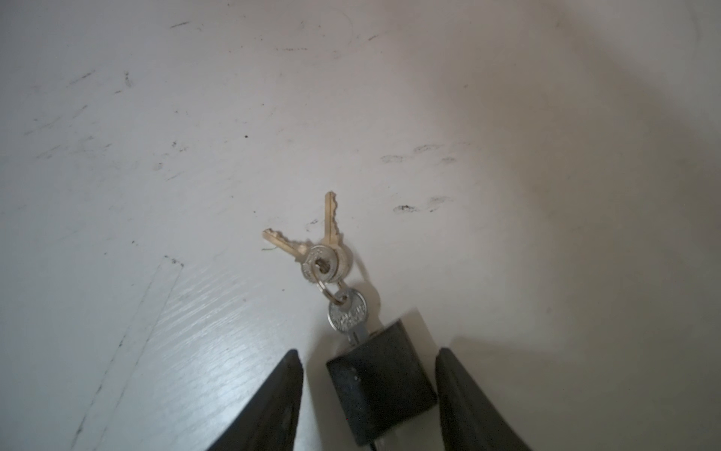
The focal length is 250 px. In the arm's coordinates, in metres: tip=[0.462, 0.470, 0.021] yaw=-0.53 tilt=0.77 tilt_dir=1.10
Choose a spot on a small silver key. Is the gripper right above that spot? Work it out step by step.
Small silver key: at (349, 315)
Going straight down, the gripper lands at: (366, 363)
Offset right in the picture ~ -0.008 m
Offset up in the picture ~ 0.015 m
Picture right, in the arm's axes = (cos(yaw), sin(yaw)) = (cos(-0.53), sin(-0.53)) = (0.863, -0.506)
Picture up, in the arm's axes = (-sin(yaw), cos(yaw)) = (0.506, 0.863)
Move = offset right * picture right + offset up * picture up = -0.008 * (0.863, -0.506) + 0.015 * (0.506, 0.863) = (0.001, 0.017) m
New position = tip + move = (0.462, 0.470) + (0.001, 0.017) = (0.463, 0.487) m
Distance to move = sqrt(0.001**2 + 0.017**2) = 0.017 m
Lined up (within 0.02 m)? 0.017 < 0.02, so yes
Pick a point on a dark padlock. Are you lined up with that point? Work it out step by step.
Dark padlock: at (384, 389)
Going straight down, the gripper lands at: (366, 363)
Offset right in the picture ~ 0.007 m
Offset up in the picture ~ -0.008 m
Picture right, in the arm's axes = (cos(yaw), sin(yaw)) = (cos(-0.53), sin(-0.53)) = (0.863, -0.506)
Picture up, in the arm's axes = (-sin(yaw), cos(yaw)) = (0.506, 0.863)
Move = offset right * picture right + offset up * picture up = 0.007 * (0.863, -0.506) + (-0.008) * (0.506, 0.863) = (0.002, -0.010) m
New position = tip + move = (0.462, 0.470) + (0.002, -0.010) = (0.464, 0.460) m
Distance to move = sqrt(0.002**2 + (-0.010)**2) = 0.010 m
Lined up (within 0.02 m)? 0.010 < 0.02, so yes
